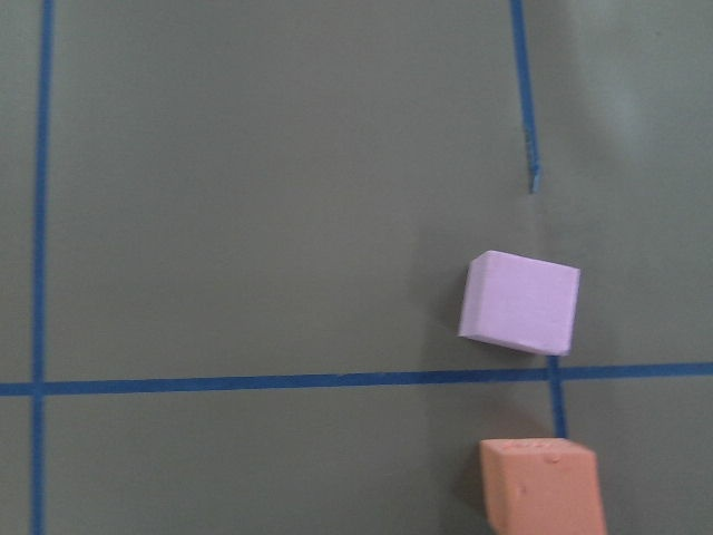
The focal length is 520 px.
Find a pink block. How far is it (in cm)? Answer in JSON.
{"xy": [520, 302], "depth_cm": 34.9}
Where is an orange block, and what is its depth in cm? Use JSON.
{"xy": [543, 485], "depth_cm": 32.2}
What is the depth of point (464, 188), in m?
0.421
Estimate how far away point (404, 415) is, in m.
0.397
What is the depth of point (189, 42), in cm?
43.7
